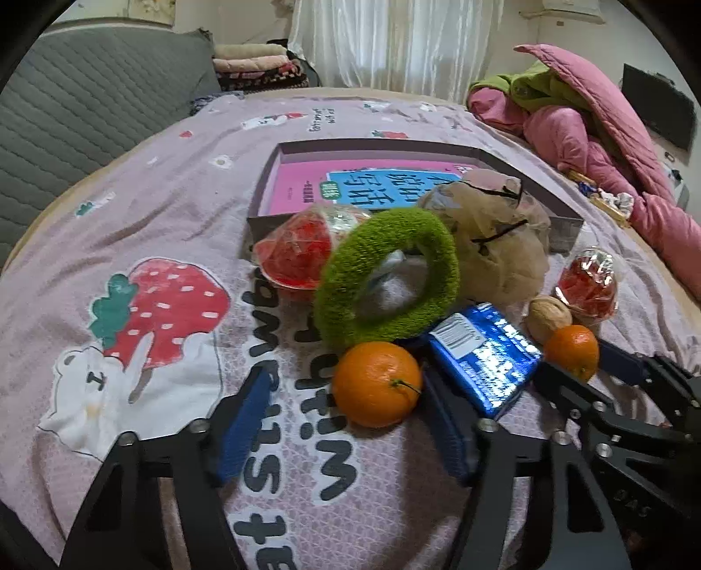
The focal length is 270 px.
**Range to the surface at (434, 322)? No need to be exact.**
The depth is 5 in.

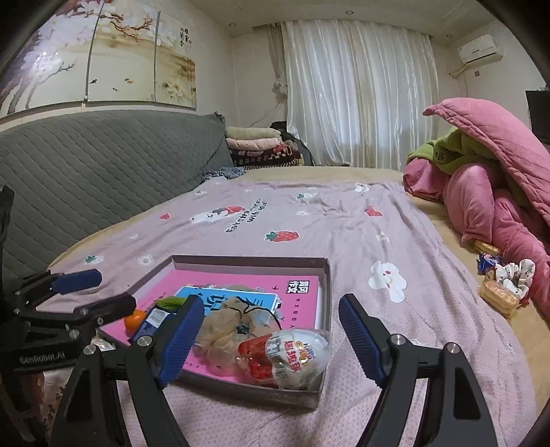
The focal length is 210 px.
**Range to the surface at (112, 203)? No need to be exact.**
The depth is 28 in.

